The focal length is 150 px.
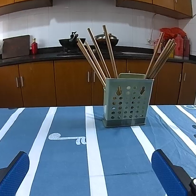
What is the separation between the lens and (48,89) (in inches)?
58.81

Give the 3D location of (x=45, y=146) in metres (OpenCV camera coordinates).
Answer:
(-0.127, 0.115, 0.324)

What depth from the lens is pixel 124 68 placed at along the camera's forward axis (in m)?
1.566

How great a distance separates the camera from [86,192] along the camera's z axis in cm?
21.0

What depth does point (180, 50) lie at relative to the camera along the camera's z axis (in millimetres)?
1792

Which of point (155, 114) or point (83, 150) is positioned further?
point (155, 114)

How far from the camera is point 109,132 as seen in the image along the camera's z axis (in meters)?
0.393

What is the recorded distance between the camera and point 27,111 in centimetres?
50.0

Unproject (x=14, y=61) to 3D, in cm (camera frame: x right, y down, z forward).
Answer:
(-85.7, -39.3, 133.3)

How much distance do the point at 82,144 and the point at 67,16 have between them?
1.930 metres

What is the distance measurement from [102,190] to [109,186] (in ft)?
0.048

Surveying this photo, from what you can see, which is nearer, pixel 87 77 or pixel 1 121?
pixel 1 121

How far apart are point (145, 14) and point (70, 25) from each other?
1.142 metres

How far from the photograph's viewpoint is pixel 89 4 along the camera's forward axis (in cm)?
176.4

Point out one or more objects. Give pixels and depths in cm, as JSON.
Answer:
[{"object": "dark counter", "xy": [43, 57], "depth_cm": 143.8}, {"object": "green perforated utensil holder", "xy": [124, 102], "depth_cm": 39.8}]

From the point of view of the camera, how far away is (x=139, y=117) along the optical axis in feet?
1.400

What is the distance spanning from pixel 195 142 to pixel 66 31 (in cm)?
195.7

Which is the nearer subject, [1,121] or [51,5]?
[1,121]
